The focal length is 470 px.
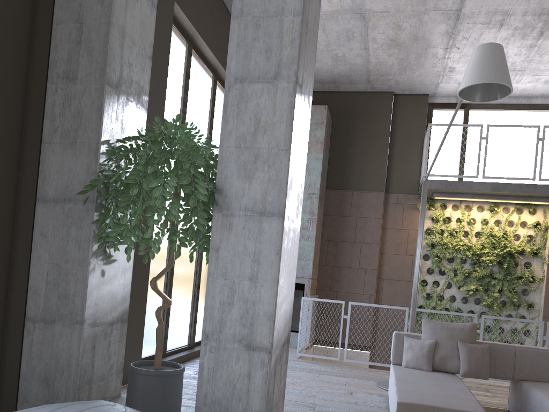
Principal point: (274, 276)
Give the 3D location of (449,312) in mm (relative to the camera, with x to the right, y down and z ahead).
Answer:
(2610, 532, 7032)

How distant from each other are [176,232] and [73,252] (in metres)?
0.66

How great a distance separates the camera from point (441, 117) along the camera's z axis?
926cm

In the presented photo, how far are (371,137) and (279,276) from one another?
755 cm

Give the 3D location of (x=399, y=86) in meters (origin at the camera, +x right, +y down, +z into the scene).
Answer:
(2.38, -3.63, 8.98)

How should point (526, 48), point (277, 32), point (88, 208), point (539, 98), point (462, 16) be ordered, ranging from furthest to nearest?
point (539, 98), point (526, 48), point (462, 16), point (88, 208), point (277, 32)

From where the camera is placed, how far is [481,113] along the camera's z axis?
9.10 meters

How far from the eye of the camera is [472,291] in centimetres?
889

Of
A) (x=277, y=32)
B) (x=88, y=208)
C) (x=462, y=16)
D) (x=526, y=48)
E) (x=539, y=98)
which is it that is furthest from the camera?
(x=539, y=98)

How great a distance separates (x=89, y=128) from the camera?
2786 millimetres

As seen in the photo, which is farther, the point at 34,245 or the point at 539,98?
the point at 539,98

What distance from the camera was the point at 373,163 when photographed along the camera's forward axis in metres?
9.27

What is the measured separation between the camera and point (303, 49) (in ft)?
8.54

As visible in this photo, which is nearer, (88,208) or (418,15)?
(88,208)

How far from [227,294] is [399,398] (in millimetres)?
1881

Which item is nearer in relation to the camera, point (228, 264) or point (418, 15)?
point (228, 264)

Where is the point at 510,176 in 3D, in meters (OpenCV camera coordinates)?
(4.50, -1.92, 8.96)

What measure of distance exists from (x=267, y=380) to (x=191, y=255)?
111 centimetres

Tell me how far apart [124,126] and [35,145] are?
0.54 metres

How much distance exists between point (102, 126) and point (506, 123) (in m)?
8.54

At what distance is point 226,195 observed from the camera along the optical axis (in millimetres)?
2585

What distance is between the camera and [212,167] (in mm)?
2795

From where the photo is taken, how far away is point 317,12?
2.89 metres
